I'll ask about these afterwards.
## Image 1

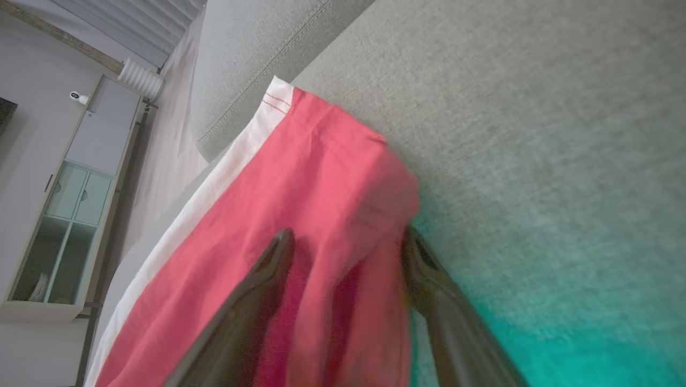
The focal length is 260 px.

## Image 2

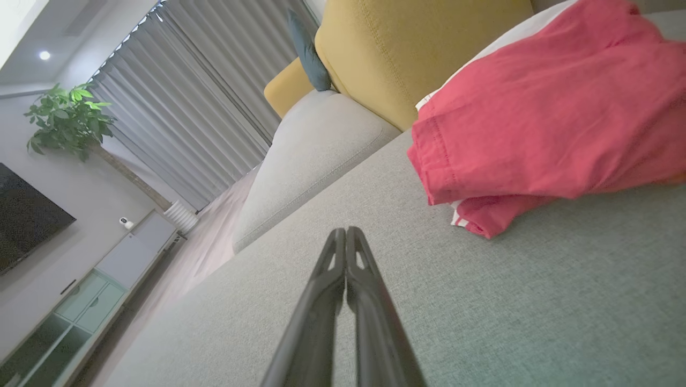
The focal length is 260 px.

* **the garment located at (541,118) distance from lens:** 165 millimeters
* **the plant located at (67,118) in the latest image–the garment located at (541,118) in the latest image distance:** 3893 millimeters
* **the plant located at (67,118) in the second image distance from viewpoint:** 2547 millimeters
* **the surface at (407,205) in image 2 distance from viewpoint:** 268 millimeters
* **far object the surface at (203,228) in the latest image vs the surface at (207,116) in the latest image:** the surface at (207,116) in the latest image
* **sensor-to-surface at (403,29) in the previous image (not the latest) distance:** 139 millimeters
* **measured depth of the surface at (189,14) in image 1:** 2877 millimeters
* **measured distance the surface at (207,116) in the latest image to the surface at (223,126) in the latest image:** 234 millimeters
